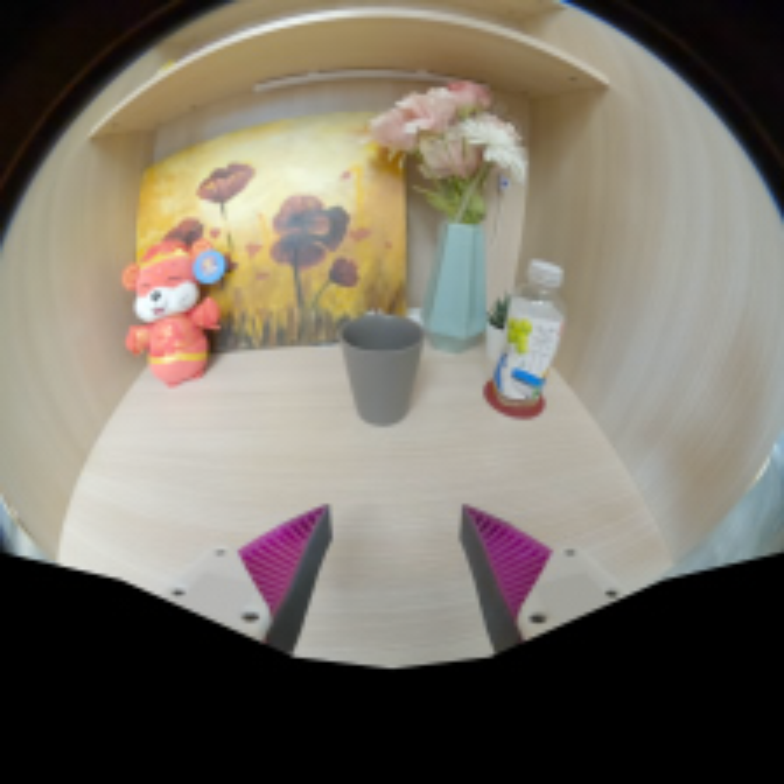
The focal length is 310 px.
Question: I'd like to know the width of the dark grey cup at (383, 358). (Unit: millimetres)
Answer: 66mm.

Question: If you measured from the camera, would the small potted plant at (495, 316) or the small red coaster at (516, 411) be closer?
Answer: The small red coaster.

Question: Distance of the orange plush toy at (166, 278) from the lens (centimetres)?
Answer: 32.3cm.

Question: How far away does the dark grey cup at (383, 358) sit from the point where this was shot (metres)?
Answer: 0.279m.

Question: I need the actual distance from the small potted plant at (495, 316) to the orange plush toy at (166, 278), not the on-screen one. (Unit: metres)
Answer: 0.496m.

